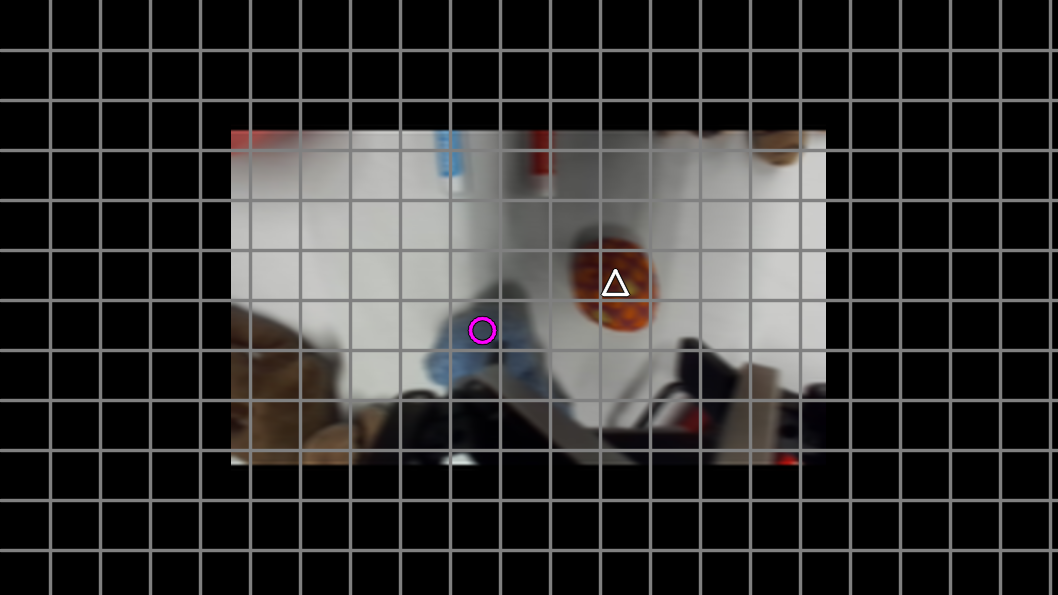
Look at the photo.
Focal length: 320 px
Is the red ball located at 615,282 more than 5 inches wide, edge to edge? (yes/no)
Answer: No
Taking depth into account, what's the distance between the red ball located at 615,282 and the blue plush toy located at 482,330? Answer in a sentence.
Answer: The estimated distance from the blue plush toy located at 482,330 to the red ball located at 615,282 is 3.9 inches.
